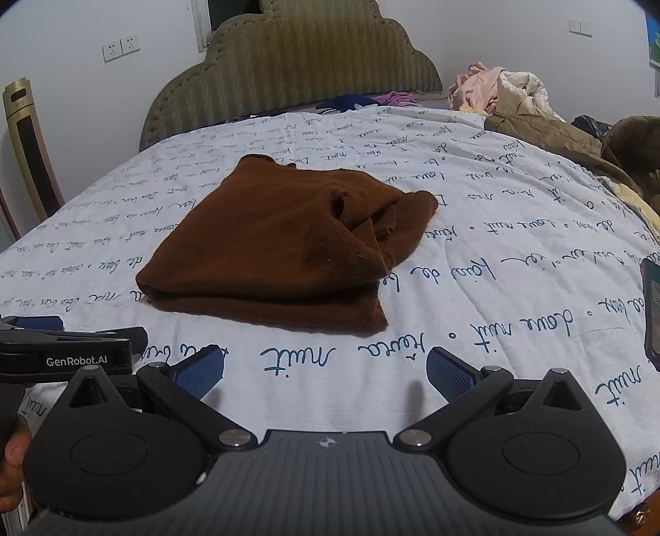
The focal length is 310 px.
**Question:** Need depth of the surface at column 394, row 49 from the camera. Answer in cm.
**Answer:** about 159.3 cm

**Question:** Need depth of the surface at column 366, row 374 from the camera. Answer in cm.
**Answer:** about 17.1 cm

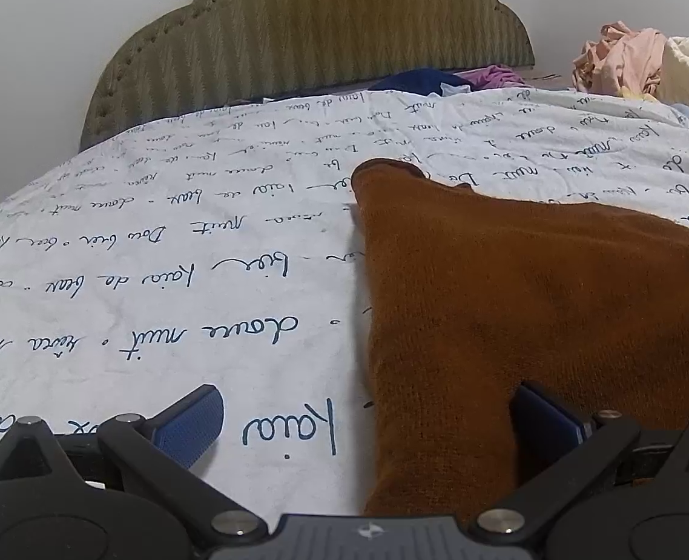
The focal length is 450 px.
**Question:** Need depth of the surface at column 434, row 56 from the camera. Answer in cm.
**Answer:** about 165.4 cm

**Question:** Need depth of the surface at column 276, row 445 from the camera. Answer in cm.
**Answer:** about 15.6 cm

